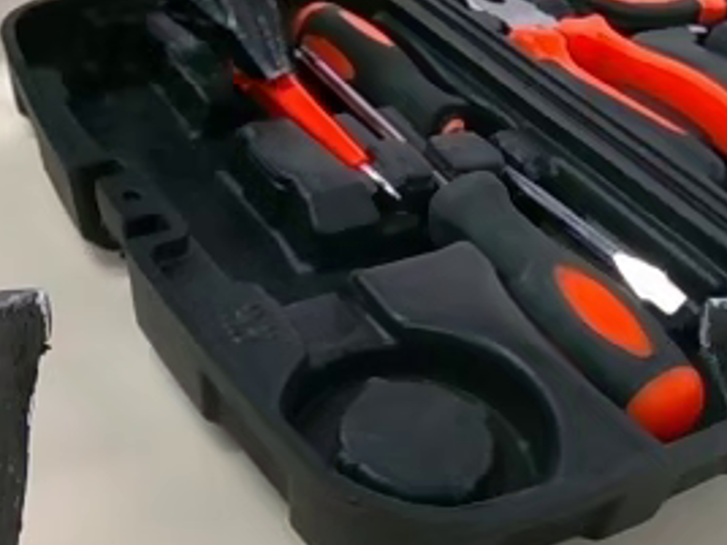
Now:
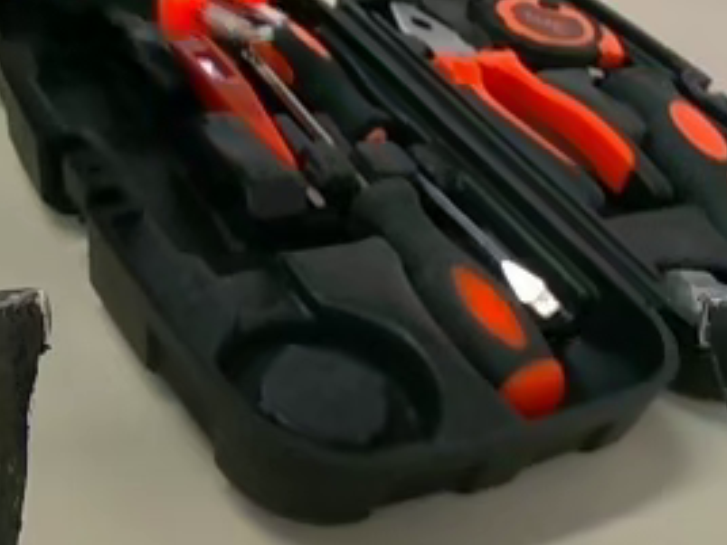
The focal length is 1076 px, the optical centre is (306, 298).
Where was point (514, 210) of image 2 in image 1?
[621, 193]
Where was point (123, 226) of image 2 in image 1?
[167, 257]
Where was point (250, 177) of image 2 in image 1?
[312, 188]
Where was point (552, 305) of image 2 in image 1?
[678, 300]
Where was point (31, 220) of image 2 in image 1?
[73, 260]
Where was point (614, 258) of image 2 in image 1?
out of view
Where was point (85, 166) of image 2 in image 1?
[119, 193]
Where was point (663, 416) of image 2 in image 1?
out of view
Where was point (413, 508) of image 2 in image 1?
out of view
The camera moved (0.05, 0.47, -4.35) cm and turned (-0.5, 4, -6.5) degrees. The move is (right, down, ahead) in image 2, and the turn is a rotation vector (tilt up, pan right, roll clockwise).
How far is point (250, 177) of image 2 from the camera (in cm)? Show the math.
Match in image 1: (312, 188)
Lens distortion: small
Without the rotation = (312, 188) rotated by (0.5, -4, 6.5) degrees = (250, 175)
Shift in y = 175 - 177 = -2 px, too small to triangulate
Depth by eye ≈ 33.1 cm
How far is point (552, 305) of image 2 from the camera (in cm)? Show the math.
Match in image 1: (678, 300)
Lens distortion: small
Without the rotation = (678, 300) rotated by (0.5, -4, 6.5) degrees = (594, 328)
Shift in x = 594 - 552 = 42 px
Pixels from centre = 594 - 306 = 288 px
Depth = (focal length × move right - pixels from centre × move ahead) / shift = (1076 × 0.05 - 288 × (-4.35)) / 42 = (53.8 - (-1252.8)) / 42 = 1306.6 / 42 = 31.1 cm
